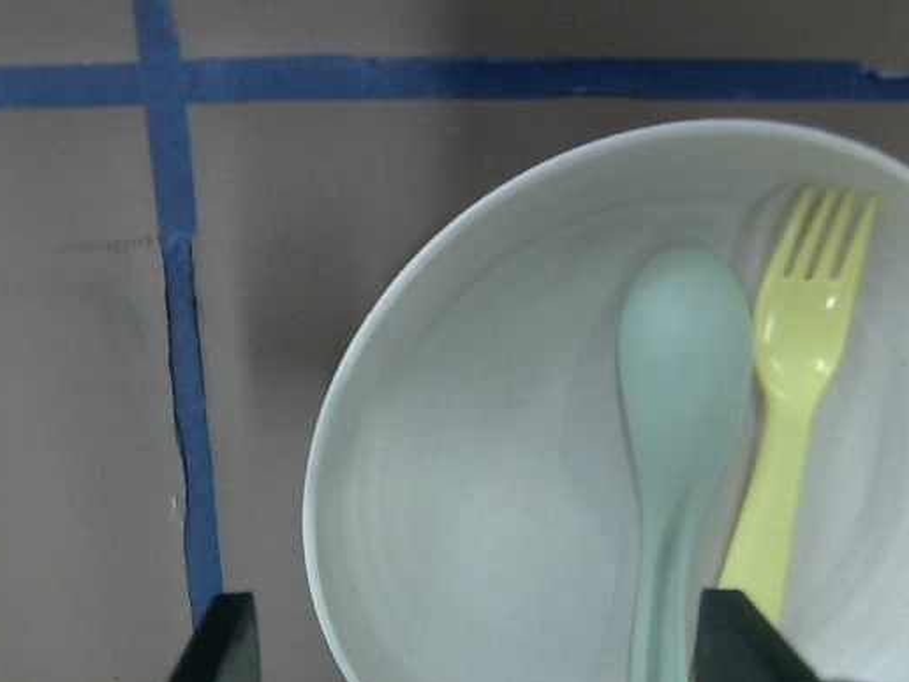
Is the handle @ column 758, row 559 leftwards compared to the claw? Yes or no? No.
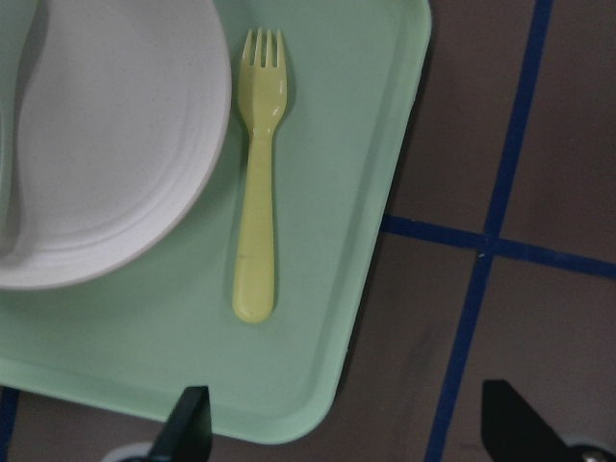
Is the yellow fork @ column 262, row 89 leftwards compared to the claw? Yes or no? Yes.
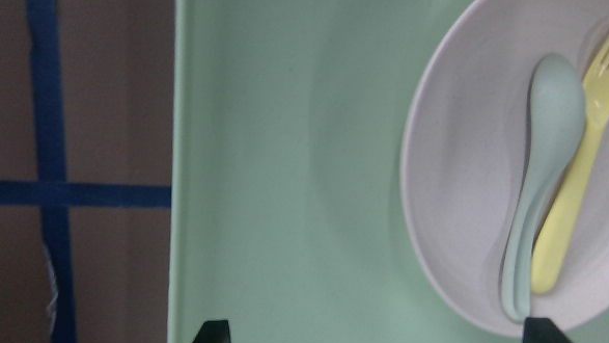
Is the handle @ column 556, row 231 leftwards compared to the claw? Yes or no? No.
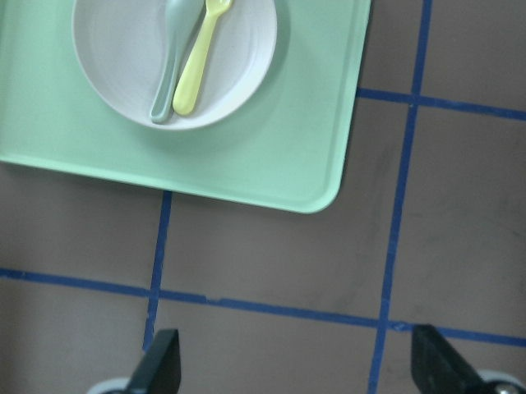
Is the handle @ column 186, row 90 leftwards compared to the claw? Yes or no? Yes.
